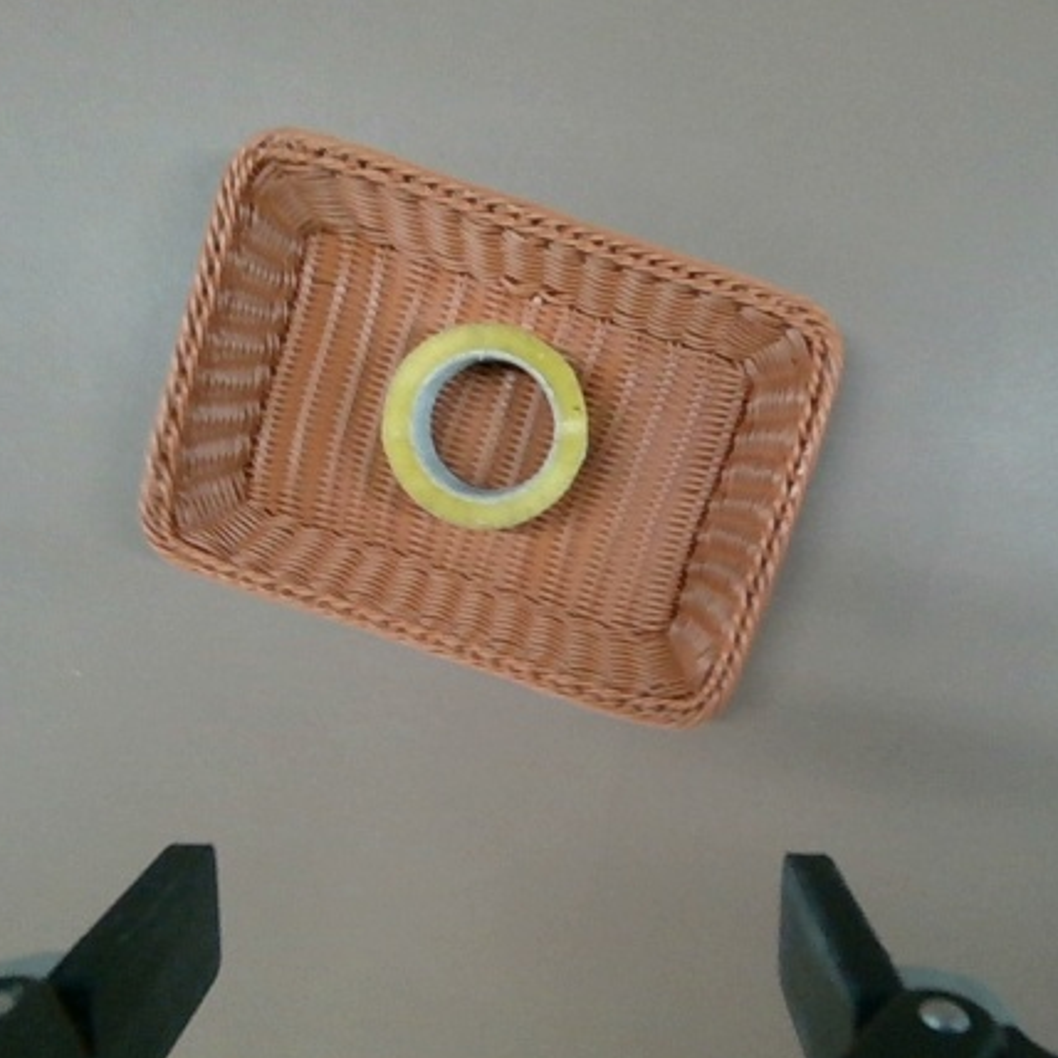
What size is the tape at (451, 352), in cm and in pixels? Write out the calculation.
True span ≈ 11.1 cm
Edges: (384, 426), (587, 426)
Span in the image = 587 − 384 = 203 px
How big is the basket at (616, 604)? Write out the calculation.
True span ≈ 34.3 cm
Edges: (184, 327), (788, 532)
Span in the image = √((788 − 184)² + (532 − 327)²) = 638 px
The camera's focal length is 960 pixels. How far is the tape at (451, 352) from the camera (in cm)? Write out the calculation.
Depth = focal length × true span / span in the image = 960 × 11.1 / 203 = 52.5 cm
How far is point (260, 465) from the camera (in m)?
0.581
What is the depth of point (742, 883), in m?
0.607
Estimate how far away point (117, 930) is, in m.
0.122
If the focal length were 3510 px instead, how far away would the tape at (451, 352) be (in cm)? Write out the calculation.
Depth = focal length × true span / span in the image = 3510 × 11.1 / 203 = 191.9 cm
